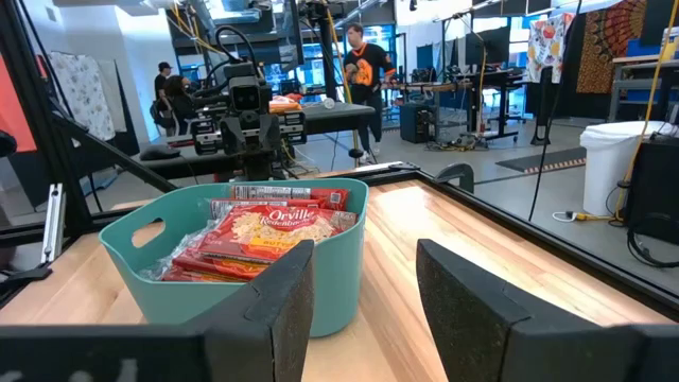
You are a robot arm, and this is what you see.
If you measured straight from the point at [539, 64] to the point at [602, 228] with a ruler, what would you get? In centimeters, please. Answer: 336.9
If I'm looking through this camera, how far away is the point at [422, 203]? In centimeters, please. Answer: 67.3
Work out how far the point at [257, 188] is from the camera's viewpoint. In centimeters, please. Answer: 46.6
Measure how far the point at [346, 294] and the point at [543, 308] are from each other. In centimeters, please. Answer: 28.5
Camera-to-point at [543, 308] range? In centimeters, please. Answer: 6.3
What margin of depth does the point at [539, 64] have over the point at [346, 294]? In centimeters, please. Answer: 426.9
